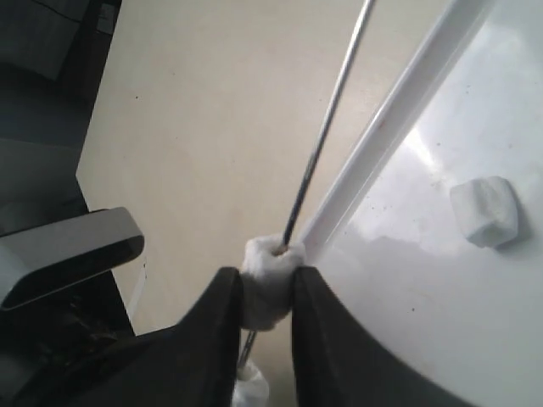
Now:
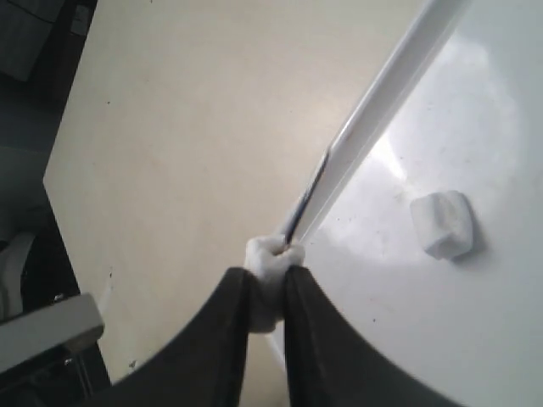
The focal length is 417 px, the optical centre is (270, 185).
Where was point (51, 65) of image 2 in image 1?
[78, 63]
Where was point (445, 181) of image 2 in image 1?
[486, 167]
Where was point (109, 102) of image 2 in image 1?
[137, 97]
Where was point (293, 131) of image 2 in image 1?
[323, 120]
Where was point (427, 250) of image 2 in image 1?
[468, 238]
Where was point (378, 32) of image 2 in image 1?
[411, 15]
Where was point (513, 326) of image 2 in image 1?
out of view
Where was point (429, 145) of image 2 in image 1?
[468, 130]
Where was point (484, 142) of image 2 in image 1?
[528, 126]
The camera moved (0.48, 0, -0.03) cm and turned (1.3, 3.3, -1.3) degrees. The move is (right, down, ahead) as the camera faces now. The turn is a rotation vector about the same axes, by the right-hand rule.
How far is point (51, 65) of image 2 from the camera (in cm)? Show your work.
Match in image 1: (78, 63)
Lens distortion: small
Without the rotation = (78, 63) rotated by (-1.3, -3.3, 1.3) degrees = (52, 65)
Shift in x = 52 - 51 = 1 px, too small to triangulate
Estimated depth ≈ 160.1 cm
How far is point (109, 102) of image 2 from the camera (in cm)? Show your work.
Match in image 1: (137, 97)
Lens distortion: small
Without the rotation = (137, 97) rotated by (-1.3, -3.3, 1.3) degrees = (113, 102)
Shift in x = 113 - 109 = 4 px, too small to triangulate
Estimated depth ≈ 56.4 cm
